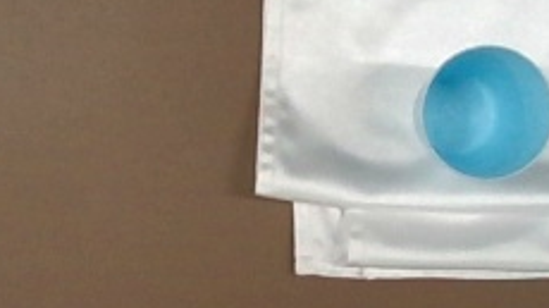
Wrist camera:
1. Someone sees this photo reflected in a mirror. Which half, right or left, should they look at to find the blue cup?
Left.
2. In which direction, left or right, would the blue cup travel across the frame if it were brought toward the middle?
Left.
